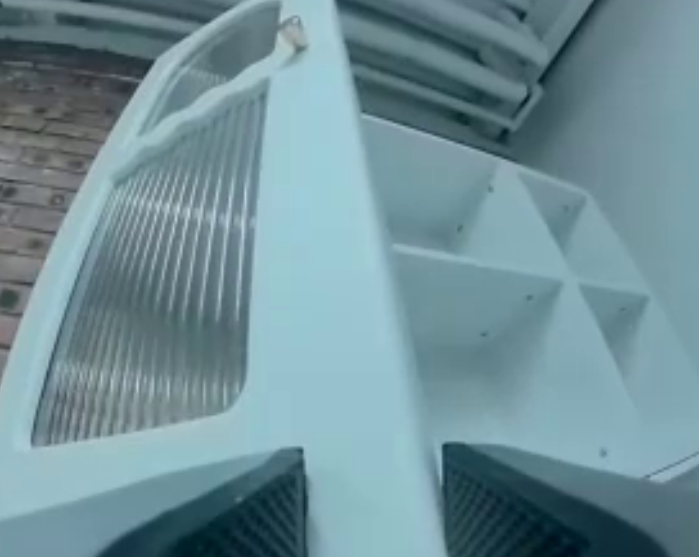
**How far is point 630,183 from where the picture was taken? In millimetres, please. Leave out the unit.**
1056

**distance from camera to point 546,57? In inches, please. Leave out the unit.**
45.5

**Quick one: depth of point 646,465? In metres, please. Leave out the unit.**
0.420

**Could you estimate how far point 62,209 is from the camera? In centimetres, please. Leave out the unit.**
67.5

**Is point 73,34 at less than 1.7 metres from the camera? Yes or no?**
yes

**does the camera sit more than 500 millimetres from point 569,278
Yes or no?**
yes

